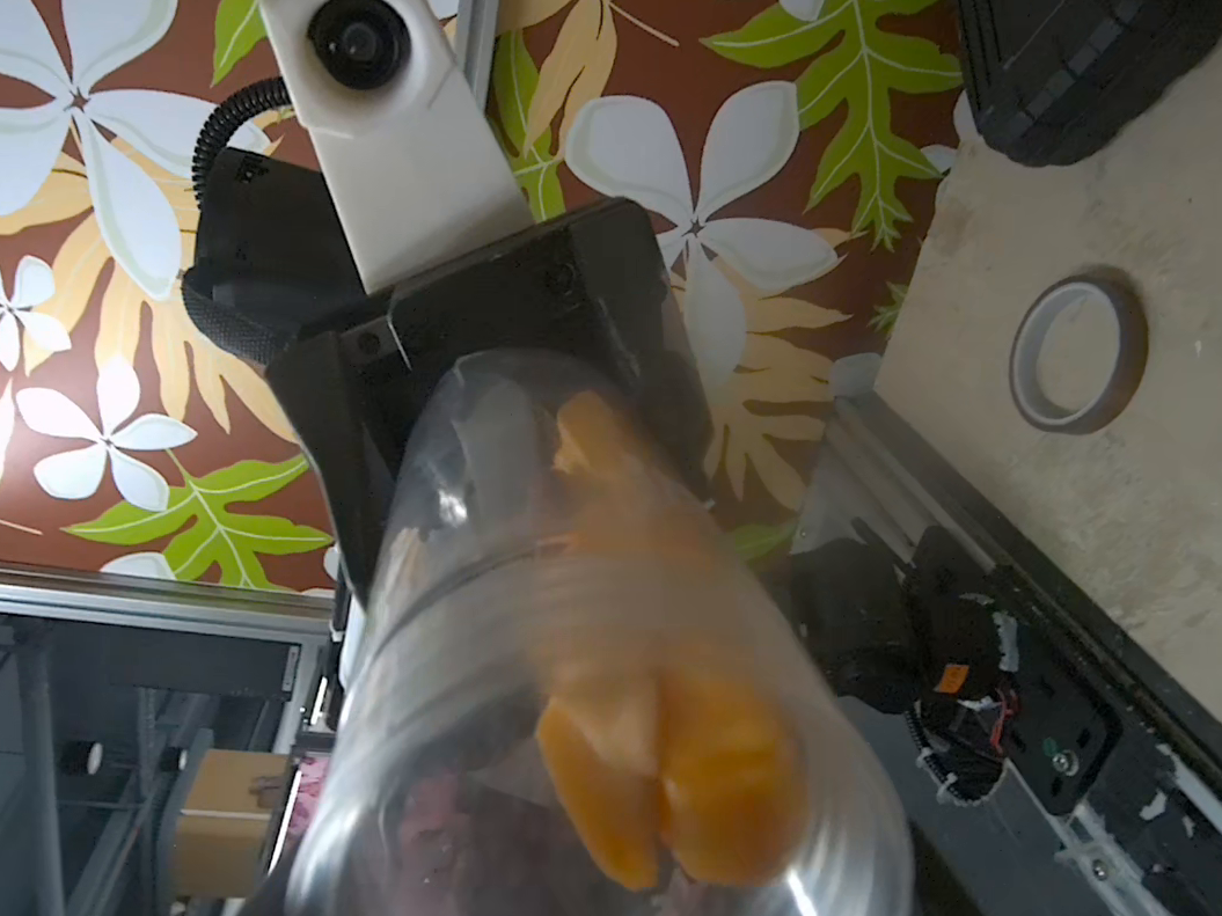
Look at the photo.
If you covered the left half of this photo with your hand, would most of the tape roll still be visible?
yes
Pushing the tape roll rightward: does that bring it nearer the image centre?
no
